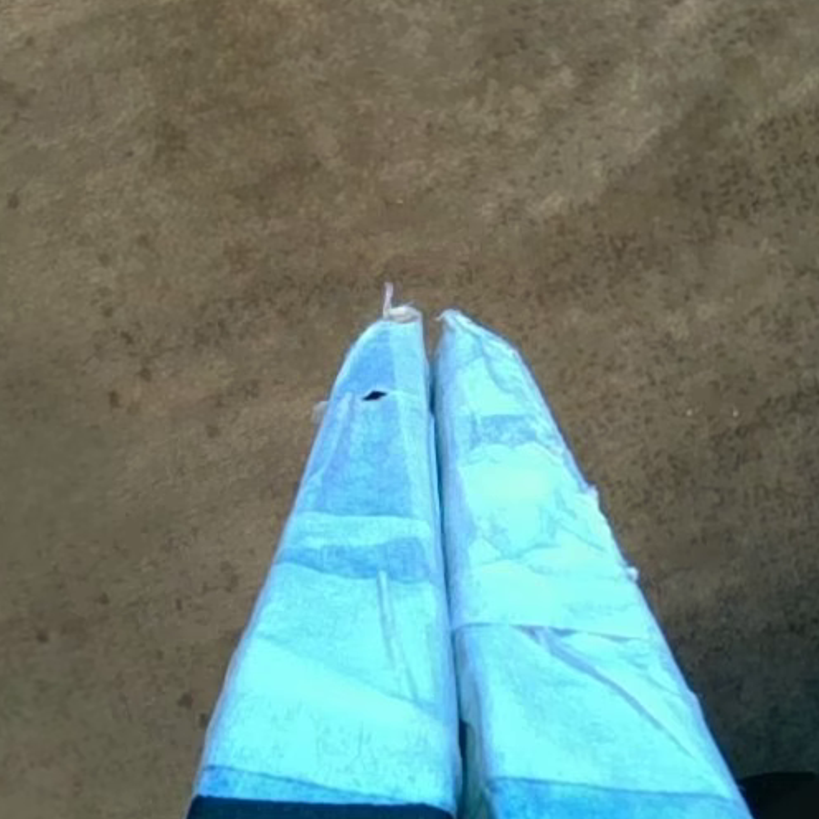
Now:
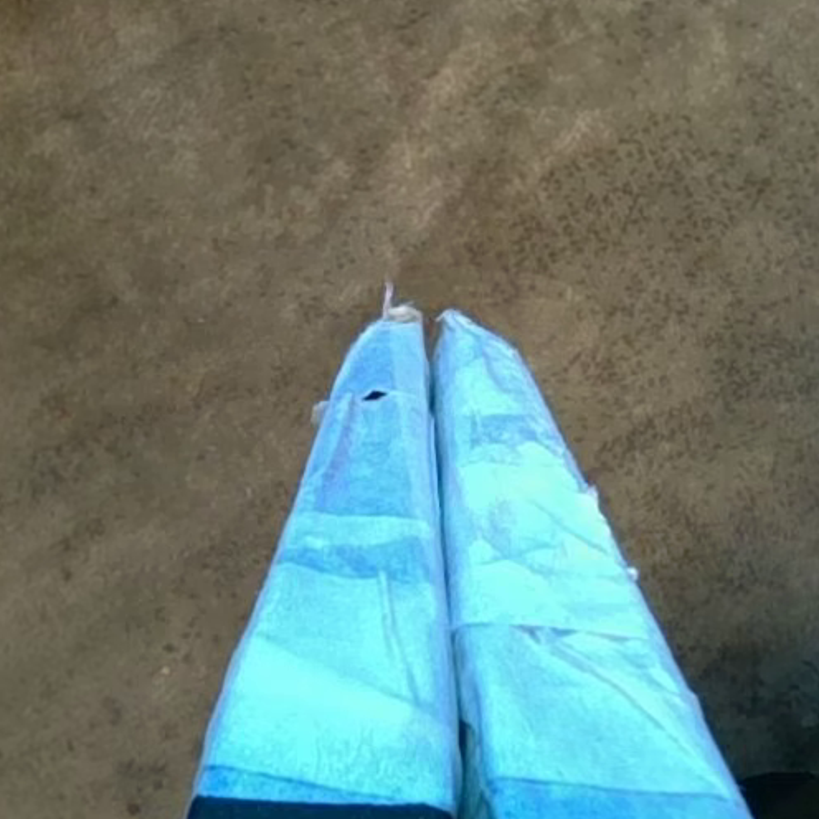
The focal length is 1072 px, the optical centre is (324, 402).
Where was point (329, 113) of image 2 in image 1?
[566, 19]
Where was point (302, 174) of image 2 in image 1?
[528, 76]
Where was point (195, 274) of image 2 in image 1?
[402, 155]
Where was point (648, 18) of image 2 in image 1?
out of view
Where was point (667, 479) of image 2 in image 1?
out of view
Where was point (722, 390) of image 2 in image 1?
out of view
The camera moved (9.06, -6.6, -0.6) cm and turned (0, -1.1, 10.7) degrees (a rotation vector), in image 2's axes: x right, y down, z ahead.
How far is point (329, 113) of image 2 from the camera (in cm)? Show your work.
Match in image 1: (566, 19)
Lens distortion: small
Corrected for the turn = (566, 19) rotated by (0, 1.1, -10.7) degrees = (512, -23)
Parallax in x = 512 - 329 = 183 px
Pixels from centre = 512 - 324 = 188 px
Depth = (focal length * move right - pixels from centre * move ahead) / parallax = (1072 * 9.06 - 188 * (-0.6)) / 183 = (9712.32 - (-112.8)) / 183 = 9825.12 / 183 = 53.7 cm
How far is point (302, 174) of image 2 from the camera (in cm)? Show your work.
Match in image 1: (528, 76)
Lens distortion: small
Corrected for the turn = (528, 76) rotated by (0, 1.1, -10.7) degrees = (485, 41)
Parallax in x = 485 - 302 = 183 px
Pixels from centre = 485 - 324 = 161 px
Depth = (focal length * move right - pixels from centre * move ahead) / parallax = (1072 * 9.06 - 161 * (-0.6)) / 183 = (9712.32 - (-96.6)) / 183 = 9808.92 / 183 = 53.6 cm
